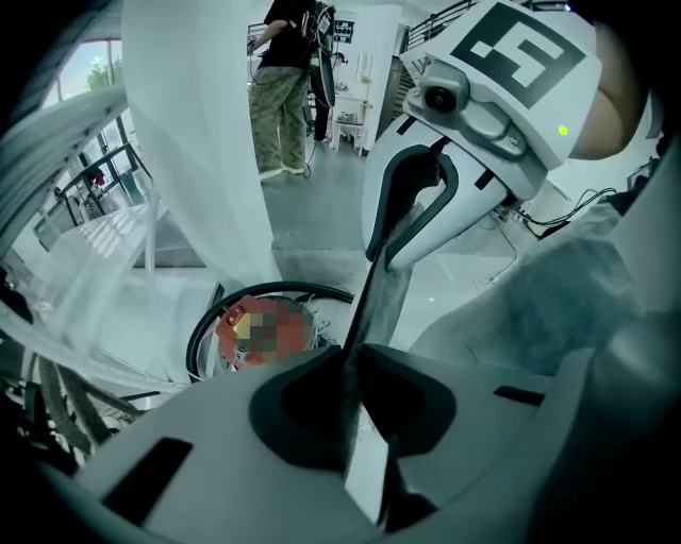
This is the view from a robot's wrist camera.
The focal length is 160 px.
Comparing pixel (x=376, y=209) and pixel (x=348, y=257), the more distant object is pixel (x=348, y=257).
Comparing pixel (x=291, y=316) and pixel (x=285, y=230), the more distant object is pixel (x=285, y=230).
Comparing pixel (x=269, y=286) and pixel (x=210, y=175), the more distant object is pixel (x=269, y=286).
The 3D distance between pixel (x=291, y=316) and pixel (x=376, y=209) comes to 40.3 cm.
